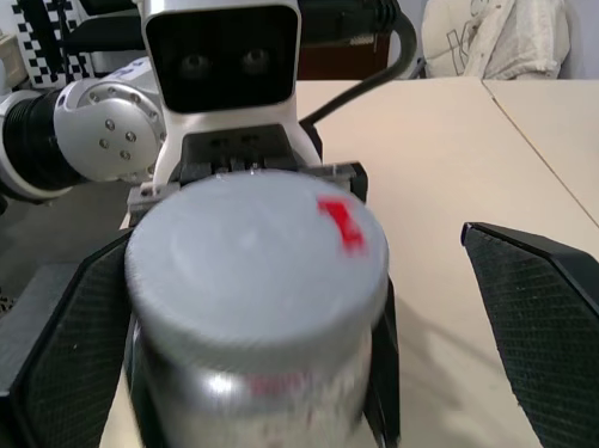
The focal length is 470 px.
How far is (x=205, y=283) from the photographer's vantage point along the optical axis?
7.8 centimetres

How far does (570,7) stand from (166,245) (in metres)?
1.29

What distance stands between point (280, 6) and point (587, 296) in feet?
0.31

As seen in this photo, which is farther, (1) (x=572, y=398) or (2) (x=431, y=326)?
(2) (x=431, y=326)

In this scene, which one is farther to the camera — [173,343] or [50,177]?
[50,177]

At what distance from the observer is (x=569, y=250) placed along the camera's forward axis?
80mm

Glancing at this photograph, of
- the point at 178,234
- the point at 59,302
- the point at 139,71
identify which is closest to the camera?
the point at 59,302

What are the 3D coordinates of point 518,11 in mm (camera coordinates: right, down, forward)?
(515, -504, 1121)

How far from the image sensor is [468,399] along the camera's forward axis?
27.9cm

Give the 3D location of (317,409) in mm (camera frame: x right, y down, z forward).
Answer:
(3, 31, 82)

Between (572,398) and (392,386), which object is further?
(392,386)

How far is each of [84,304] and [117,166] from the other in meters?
0.19

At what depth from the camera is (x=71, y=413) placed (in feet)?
0.21

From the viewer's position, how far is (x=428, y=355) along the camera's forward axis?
0.30m

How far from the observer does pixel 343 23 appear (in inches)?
5.67

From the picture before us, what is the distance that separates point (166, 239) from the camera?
0.280 feet

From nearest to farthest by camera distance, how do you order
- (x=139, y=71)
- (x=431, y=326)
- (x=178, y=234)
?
1. (x=178, y=234)
2. (x=139, y=71)
3. (x=431, y=326)

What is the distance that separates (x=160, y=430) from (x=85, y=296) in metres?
0.04

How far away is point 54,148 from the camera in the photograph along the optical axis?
0.24m

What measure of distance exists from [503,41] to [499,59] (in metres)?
0.04

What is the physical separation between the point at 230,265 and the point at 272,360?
0.69 inches

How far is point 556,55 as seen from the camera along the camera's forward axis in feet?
3.50

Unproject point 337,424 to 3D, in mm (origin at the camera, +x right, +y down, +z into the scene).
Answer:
(7, 37, 90)
